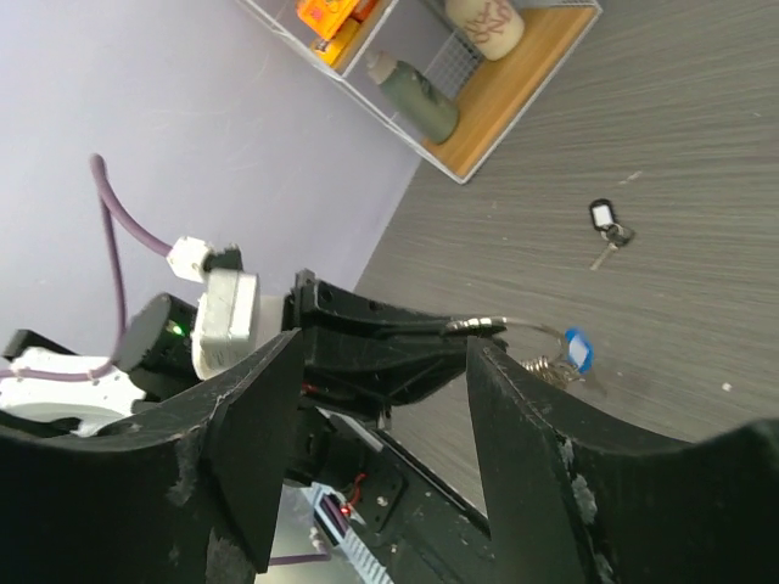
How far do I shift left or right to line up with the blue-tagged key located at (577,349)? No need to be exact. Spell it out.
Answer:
seventeen centimetres right
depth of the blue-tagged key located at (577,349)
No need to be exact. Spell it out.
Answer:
forty-two centimetres
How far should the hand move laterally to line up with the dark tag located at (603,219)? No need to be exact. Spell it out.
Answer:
twenty-two centimetres right
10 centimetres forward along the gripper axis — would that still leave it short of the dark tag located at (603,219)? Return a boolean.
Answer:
true
